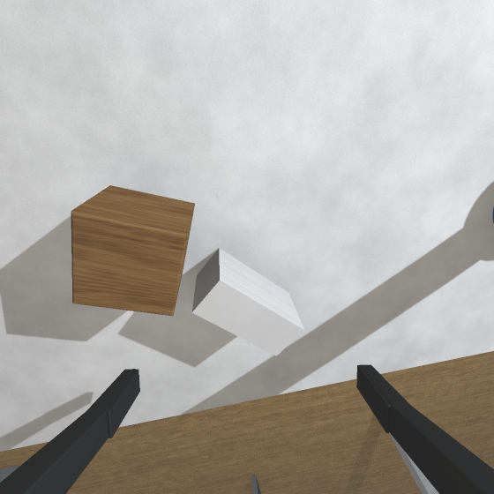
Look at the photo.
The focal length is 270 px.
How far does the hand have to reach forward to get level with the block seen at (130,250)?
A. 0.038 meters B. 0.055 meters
A
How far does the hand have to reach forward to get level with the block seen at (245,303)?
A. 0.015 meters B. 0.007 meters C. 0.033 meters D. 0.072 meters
D
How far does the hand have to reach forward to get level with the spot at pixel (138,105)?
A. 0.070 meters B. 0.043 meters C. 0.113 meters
A
